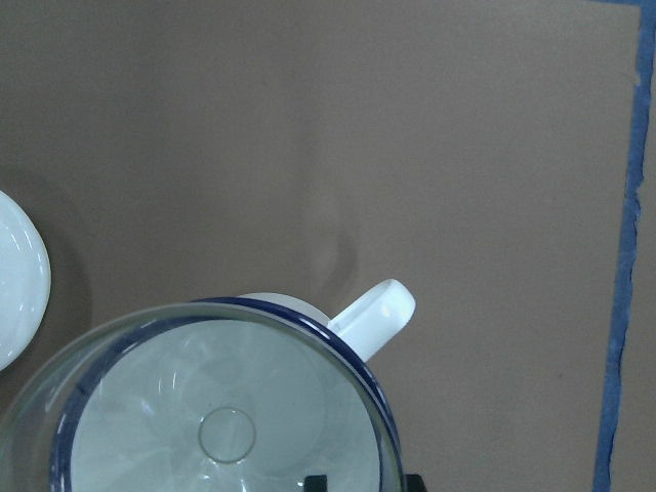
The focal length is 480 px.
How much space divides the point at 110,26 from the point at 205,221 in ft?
0.379

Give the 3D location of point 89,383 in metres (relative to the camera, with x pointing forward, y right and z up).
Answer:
(0.179, -0.090, -0.051)

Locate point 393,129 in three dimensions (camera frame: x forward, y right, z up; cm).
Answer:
(24.9, 3.4, 6.2)

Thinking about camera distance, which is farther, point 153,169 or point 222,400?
point 153,169

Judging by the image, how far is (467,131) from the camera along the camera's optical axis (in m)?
0.249

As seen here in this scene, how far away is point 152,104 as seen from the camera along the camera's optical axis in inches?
9.87

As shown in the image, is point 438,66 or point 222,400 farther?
point 438,66

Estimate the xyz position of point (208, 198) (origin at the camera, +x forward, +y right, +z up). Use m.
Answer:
(0.250, -0.063, 0.026)

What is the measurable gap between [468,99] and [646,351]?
161 millimetres

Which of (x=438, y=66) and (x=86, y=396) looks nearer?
(x=86, y=396)

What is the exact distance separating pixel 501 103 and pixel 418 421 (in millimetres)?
173

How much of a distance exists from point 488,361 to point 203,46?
0.223 metres

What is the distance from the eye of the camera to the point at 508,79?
0.249 m

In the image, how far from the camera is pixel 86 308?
0.251 metres

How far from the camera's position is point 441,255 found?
9.81 inches

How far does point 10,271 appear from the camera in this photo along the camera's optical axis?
9.55 inches

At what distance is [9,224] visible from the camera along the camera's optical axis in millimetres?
243

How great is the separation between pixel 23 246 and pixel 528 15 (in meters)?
0.288

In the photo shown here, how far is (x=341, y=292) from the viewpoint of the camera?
25.0cm

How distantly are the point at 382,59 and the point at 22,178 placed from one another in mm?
201

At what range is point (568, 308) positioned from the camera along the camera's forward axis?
0.817ft
